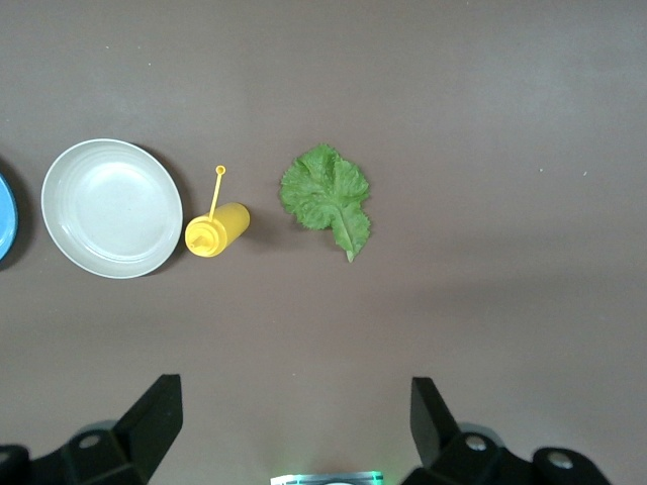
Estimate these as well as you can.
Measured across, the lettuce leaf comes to 14.1 centimetres.
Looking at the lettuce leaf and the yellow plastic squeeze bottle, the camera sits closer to the yellow plastic squeeze bottle.
